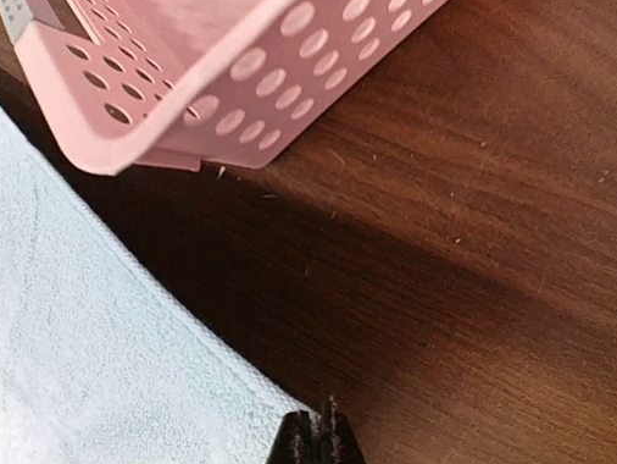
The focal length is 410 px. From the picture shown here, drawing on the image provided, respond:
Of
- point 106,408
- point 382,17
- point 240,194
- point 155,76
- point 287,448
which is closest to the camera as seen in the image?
point 287,448

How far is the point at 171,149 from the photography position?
9.2cm

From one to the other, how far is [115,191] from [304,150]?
0.309 feet

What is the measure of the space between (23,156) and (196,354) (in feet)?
0.465

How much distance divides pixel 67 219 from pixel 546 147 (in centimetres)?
21.4

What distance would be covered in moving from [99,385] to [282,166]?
0.488ft

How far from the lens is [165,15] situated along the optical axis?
0.167 meters

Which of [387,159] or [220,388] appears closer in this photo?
[387,159]

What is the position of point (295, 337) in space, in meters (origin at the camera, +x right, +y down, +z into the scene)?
(-0.005, 0.041, 0.157)

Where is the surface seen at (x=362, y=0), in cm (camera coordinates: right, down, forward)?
(1.4, -5.7, 9.1)

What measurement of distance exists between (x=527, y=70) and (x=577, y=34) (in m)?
0.029

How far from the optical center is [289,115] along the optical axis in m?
0.127

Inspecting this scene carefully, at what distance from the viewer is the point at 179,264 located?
0.171m

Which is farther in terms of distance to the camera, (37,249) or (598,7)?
(37,249)

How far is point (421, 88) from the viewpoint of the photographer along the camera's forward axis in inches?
5.60

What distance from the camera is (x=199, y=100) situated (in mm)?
83

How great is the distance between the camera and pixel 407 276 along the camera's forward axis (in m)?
0.145

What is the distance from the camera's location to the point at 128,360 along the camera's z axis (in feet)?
0.597

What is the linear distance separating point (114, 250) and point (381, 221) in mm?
118

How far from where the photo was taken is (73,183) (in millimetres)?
189

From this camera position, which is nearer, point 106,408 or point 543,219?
point 543,219

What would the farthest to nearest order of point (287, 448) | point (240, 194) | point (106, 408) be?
point (106, 408), point (240, 194), point (287, 448)

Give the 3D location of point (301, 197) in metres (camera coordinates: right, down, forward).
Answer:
(-0.003, -0.013, 0.156)
